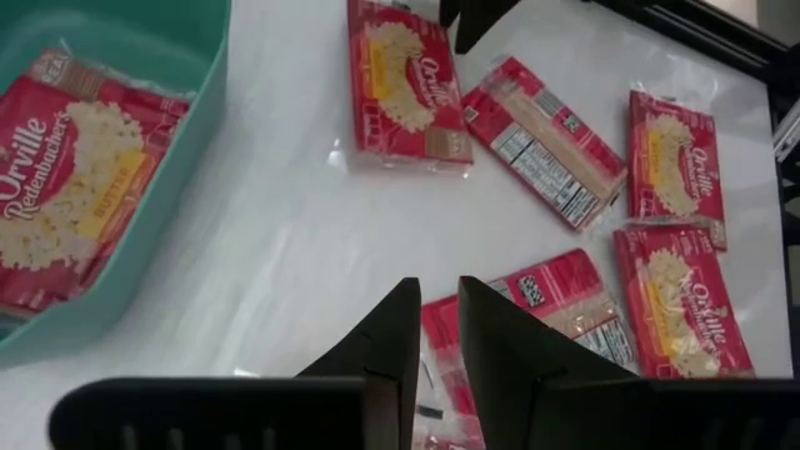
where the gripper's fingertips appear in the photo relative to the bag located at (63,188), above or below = below
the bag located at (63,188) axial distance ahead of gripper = 149 mm
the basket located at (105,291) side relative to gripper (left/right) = left
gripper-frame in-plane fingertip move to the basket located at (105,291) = 163 mm to the left, 45 mm down
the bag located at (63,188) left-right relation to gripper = left
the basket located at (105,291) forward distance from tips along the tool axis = 85 mm
